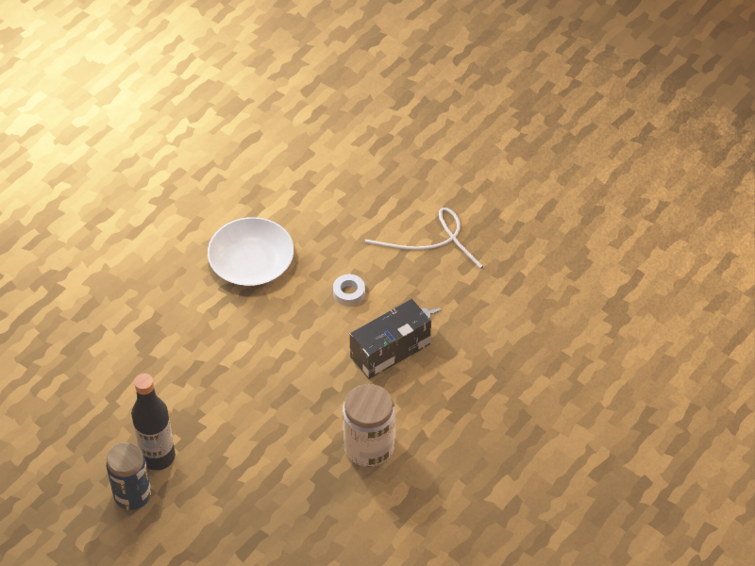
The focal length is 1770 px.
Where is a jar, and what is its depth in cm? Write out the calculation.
Pixel: (368, 425)
Opposite edges: (343, 425), (394, 425)
Size in pixels = 394 − 343 = 51 px
Real size ≈ 8.3 cm
Depth = focal length × real size ÷ size in pixels = 1770 × 8.3 ÷ 51 = 288.1 cm
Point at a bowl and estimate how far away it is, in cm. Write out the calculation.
Pixel: (250, 251)
Opposite edges: (208, 251), (293, 251)
Size in pixels = 293 − 208 = 85 px
Real size ≈ 15.7 cm
Depth = focal length × real size ÷ size in pixels = 1770 × 15.7 ÷ 85 = 326.9 cm
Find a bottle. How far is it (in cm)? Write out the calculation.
Pixel: (152, 425)
Opposite edges: (133, 425), (168, 418)
Size in pixels = √((168 − 133)² + (425 − 418)²) = 36 px
Real size ≈ 5.9 cm
Depth = focal length × real size ÷ size in pixels = 1770 × 5.9 ÷ 36 = 290.1 cm
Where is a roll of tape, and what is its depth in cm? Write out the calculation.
Pixel: (346, 297)
Opposite edges: (333, 290), (364, 290)
Size in pixels = 364 − 333 = 31 px
Real size ≈ 5.7 cm
Depth = focal length × real size ÷ size in pixels = 1770 × 5.7 ÷ 31 = 325.5 cm
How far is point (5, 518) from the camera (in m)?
2.97
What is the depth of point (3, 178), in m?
3.41
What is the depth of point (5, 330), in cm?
320.0
